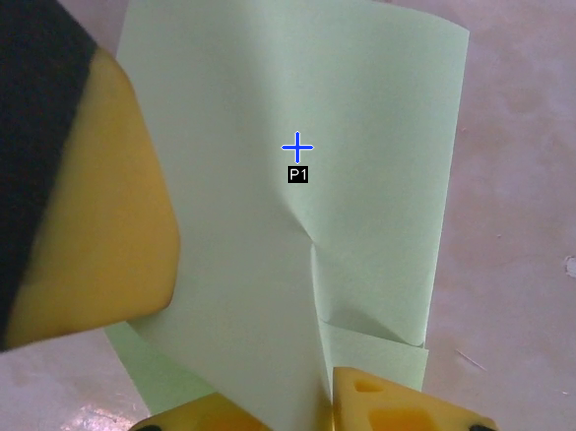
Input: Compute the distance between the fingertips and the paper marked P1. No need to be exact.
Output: The gap is 7 centimeters.
